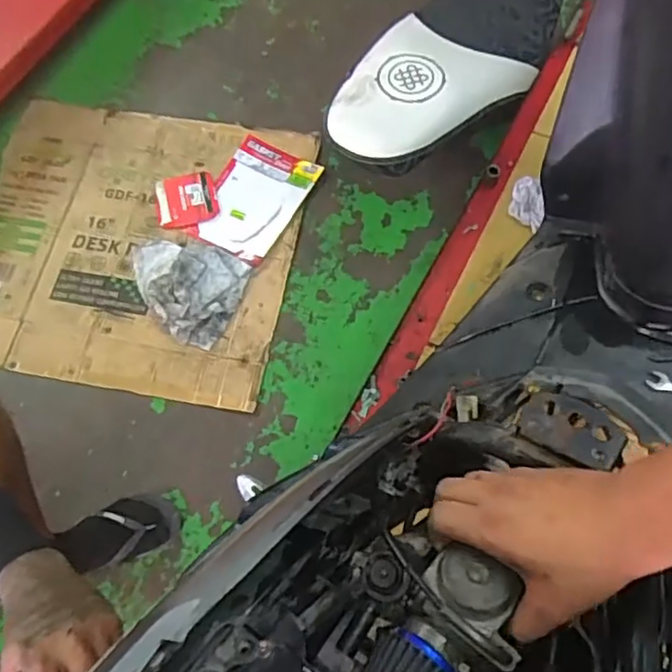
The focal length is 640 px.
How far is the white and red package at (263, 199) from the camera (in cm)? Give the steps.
Edges: (286, 152), (227, 251)
Actual span ≈ 23.9 cm
Span in the image = √((286 - 227)² + (251 - 152)²) = 115 px
Distance from the camera = focal length · actual span / span in the image = 640 · 23.9 / 115 = 133.0 cm
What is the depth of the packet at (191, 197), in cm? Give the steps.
Edges: (156, 200), (218, 200)
Actual span ≈ 12.9 cm
Span in the image = 218 - 156 = 62 px
Distance from the camera = focal length · actual span / span in the image = 640 · 12.9 / 62 = 133.2 cm
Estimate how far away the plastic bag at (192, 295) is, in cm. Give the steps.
Edges: (132, 254), (237, 310)
Actual span ≈ 23.1 cm
Span in the image = √((237 - 132)² + (310 - 254)²) = 119 px
Distance from the camera = focal length · actual span / span in the image = 640 · 23.1 / 119 = 124.2 cm
